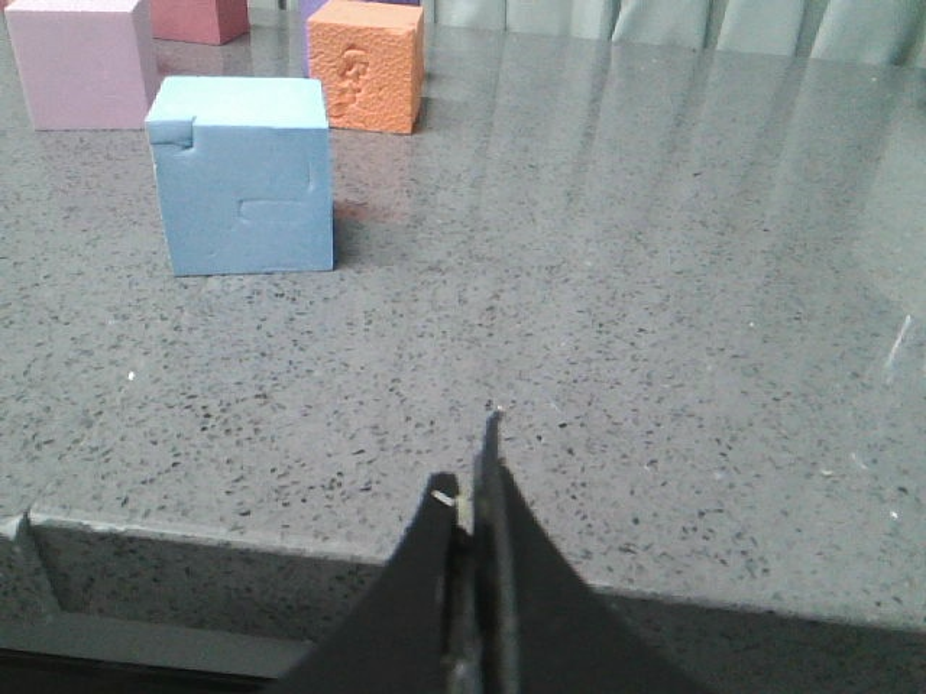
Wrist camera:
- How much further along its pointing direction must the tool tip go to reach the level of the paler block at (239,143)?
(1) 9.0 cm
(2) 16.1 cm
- 2
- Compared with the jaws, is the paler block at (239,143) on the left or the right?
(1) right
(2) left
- 2
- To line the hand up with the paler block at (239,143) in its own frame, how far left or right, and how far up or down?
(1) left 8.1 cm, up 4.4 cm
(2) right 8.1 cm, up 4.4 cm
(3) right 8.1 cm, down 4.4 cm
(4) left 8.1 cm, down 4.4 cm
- 1
